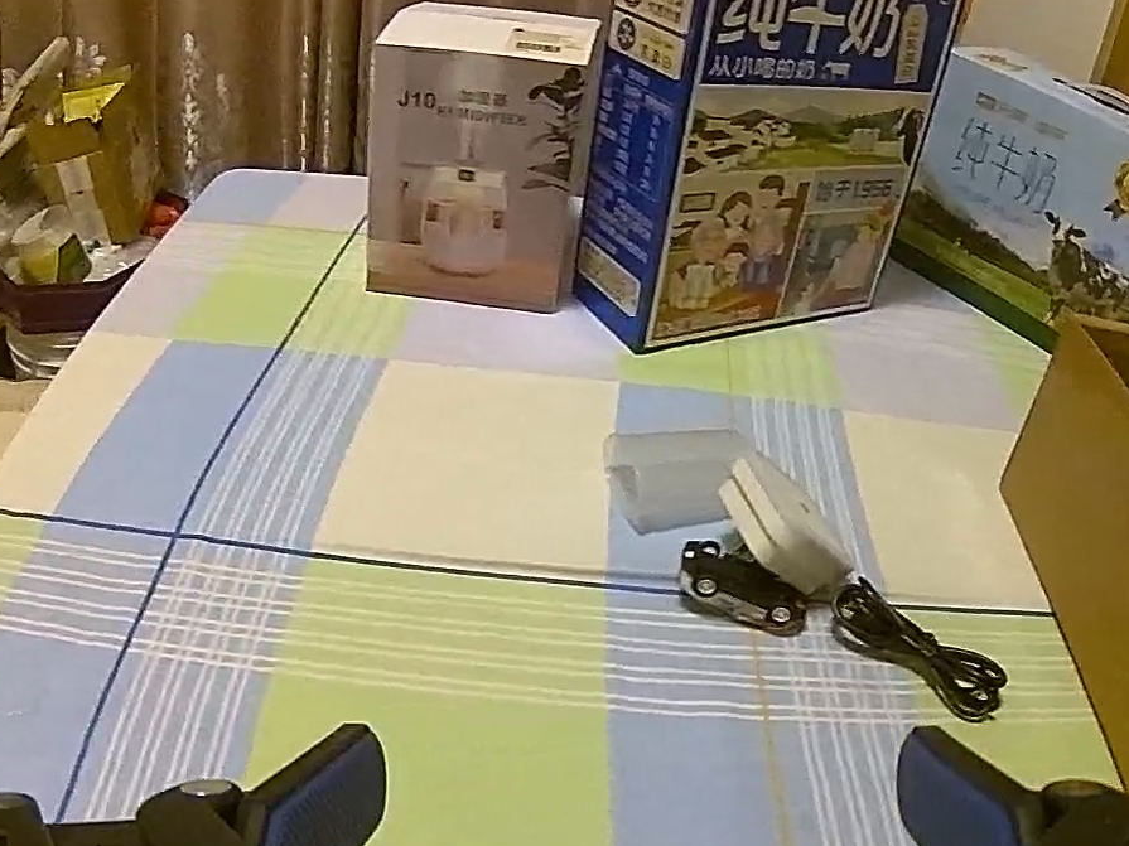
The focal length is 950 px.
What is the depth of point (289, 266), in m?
0.627
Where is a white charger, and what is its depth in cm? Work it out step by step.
Pixel: (783, 508)
Edges: (733, 463), (833, 596)
Size in the image = sqrt((833 - 733)**2 + (596 - 463)**2) = 166 px
Actual size ~ 8.1 cm
Distance from the camera = focal length * actual size / size in the image = 950 * 8.1 / 166 = 46.4 cm
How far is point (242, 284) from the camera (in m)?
0.601
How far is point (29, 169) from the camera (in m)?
0.953
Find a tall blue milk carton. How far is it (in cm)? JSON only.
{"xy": [771, 134], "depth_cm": 54.0}
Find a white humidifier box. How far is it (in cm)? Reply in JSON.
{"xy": [481, 153], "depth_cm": 54.7}
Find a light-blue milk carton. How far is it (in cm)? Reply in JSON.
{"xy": [1074, 197], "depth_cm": 64.3}
